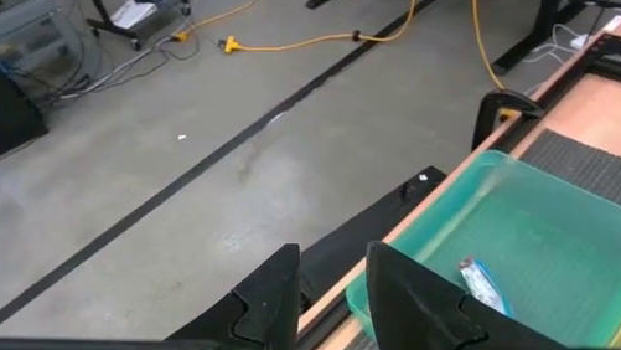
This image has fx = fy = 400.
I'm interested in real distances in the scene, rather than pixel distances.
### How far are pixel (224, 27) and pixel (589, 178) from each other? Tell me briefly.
About 2.47 m apart.

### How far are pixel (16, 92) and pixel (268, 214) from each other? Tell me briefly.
About 1.51 m apart.

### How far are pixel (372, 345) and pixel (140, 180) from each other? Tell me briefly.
About 1.58 m apart.

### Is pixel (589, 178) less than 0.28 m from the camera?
No.

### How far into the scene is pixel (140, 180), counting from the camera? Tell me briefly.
It's roughly 1.75 m from the lens.

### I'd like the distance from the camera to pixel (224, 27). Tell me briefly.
Approximately 2.61 m.

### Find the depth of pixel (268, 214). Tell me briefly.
Close to 1.52 m.

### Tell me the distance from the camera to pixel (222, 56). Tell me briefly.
Its depth is about 2.37 m.

